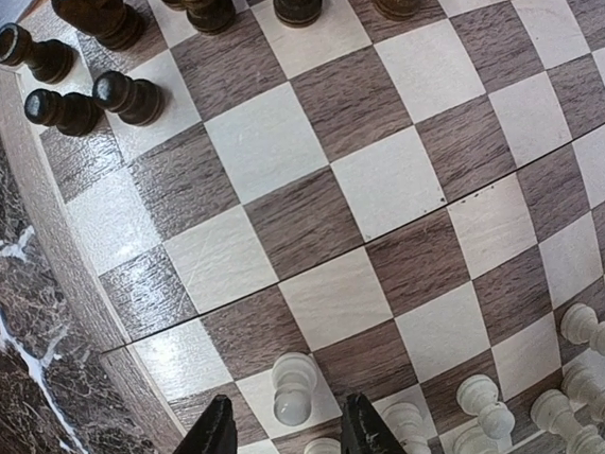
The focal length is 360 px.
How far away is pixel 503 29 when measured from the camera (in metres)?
0.106

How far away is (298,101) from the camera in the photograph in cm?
11.0

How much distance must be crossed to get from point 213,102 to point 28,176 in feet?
0.267

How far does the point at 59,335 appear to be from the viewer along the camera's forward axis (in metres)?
0.150

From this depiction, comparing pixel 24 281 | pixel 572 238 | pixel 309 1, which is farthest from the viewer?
pixel 24 281

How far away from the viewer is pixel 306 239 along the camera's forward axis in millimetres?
116

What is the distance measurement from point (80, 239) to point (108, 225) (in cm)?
1.4

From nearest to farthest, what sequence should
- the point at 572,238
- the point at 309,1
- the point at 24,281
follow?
the point at 309,1 < the point at 572,238 < the point at 24,281

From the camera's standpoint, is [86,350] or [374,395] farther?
[86,350]

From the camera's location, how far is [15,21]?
0.121m

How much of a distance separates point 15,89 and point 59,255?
0.072 meters

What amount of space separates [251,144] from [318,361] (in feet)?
0.252

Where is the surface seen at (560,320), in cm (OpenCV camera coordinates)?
(10.6, 3.8, 11.9)

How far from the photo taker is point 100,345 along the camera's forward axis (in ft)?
0.401

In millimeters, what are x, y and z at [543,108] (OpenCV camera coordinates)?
(89, -43, 109)

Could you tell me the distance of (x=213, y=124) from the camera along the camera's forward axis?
111mm

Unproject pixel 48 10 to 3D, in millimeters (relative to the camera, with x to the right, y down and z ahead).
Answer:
(-102, -89, 104)

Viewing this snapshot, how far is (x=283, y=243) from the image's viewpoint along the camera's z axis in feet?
0.381

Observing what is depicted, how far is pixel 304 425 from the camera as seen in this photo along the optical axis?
4.92 inches

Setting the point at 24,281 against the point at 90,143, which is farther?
the point at 24,281

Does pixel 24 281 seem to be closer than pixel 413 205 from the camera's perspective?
No

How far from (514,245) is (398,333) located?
0.052 meters

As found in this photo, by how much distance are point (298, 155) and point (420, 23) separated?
0.206 feet
